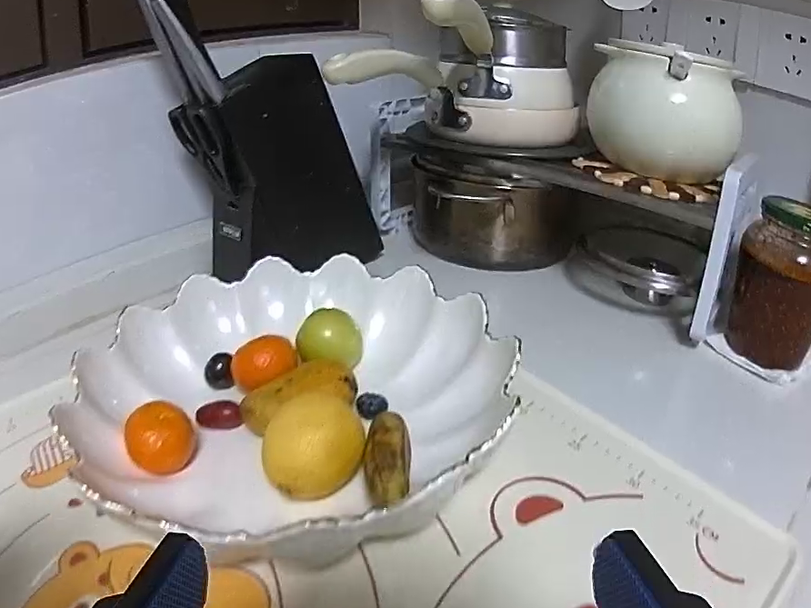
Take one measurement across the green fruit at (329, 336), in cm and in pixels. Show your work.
Physical size ≈ 4.7 cm
Opposite edges: (299, 328), (363, 346)
Apparent size = √((363 - 299)² + (346 - 328)²) = 66 px
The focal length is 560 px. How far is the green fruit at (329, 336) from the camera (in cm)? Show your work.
Depth = focal length × physical size / apparent size = 560 × 4.7 / 66 = 39.9 cm
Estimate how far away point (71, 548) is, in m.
0.286
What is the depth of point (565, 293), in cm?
55.6
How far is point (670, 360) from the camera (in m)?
0.457
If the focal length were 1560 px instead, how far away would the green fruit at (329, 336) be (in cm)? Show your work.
Depth = focal length × physical size / apparent size = 1560 × 4.7 / 66 = 111.1 cm
